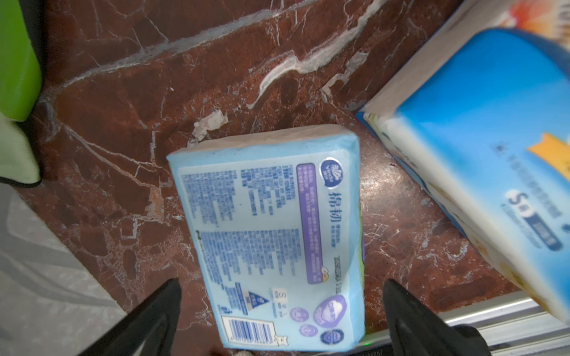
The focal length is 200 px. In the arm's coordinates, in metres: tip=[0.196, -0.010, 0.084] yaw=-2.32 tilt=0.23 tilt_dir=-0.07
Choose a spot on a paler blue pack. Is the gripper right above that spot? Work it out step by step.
Paler blue pack: at (271, 215)
Spot straight below the gripper: (288, 266)
Gap right in the image ≈ -0.009 m
Gap up in the image ≈ 0.029 m
Image right, in the arm's axes = (cos(yaw), sin(yaw)) = (cos(-2.32), sin(-2.32)) = (-0.681, -0.732)
Image up, in the arm's axes = (-sin(yaw), cos(yaw)) = (0.732, -0.681)
Move = gap right * image right + gap up * image up = -0.009 * (-0.681, -0.732) + 0.029 * (0.732, -0.681) = (0.027, -0.013) m
New position = tip + move = (0.196, -0.010) + (0.027, -0.013) = (0.223, -0.023) m
Distance to move = sqrt(0.027^2 + (-0.013)^2) = 0.030 m
Lined up (within 0.02 m)? 0.030 >= 0.02, so no
